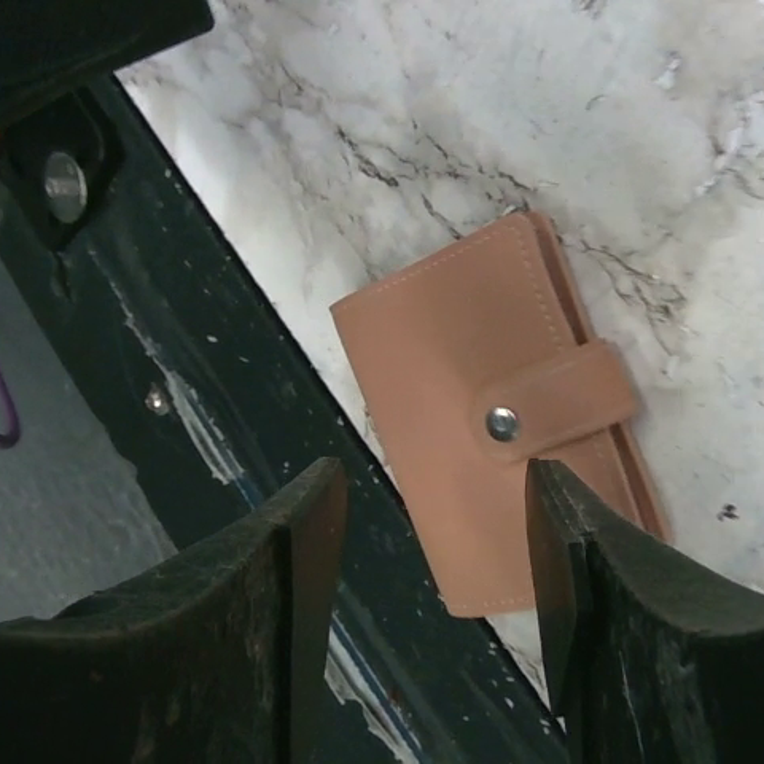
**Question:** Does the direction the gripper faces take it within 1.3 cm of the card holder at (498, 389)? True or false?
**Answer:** false

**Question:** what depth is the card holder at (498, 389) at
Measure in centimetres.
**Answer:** approximately 18.7 cm

